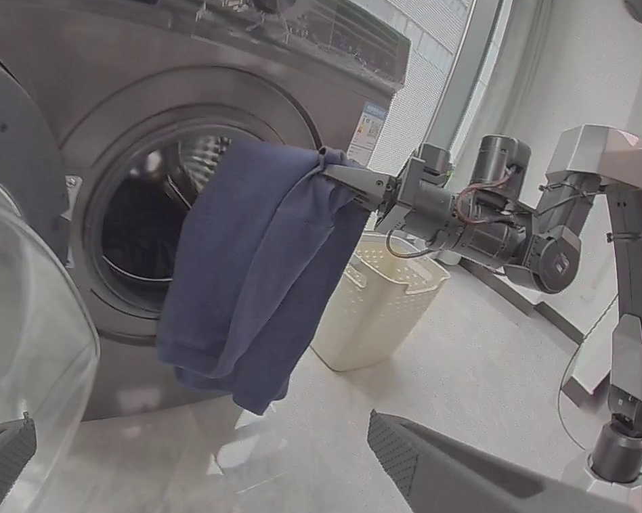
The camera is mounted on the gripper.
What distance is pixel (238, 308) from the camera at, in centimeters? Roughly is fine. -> 40 centimeters.
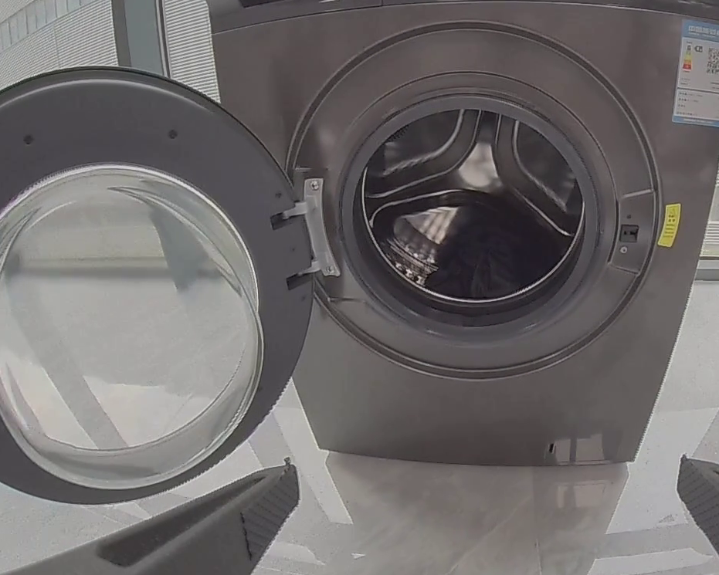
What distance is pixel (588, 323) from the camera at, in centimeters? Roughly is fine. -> 46 centimeters.
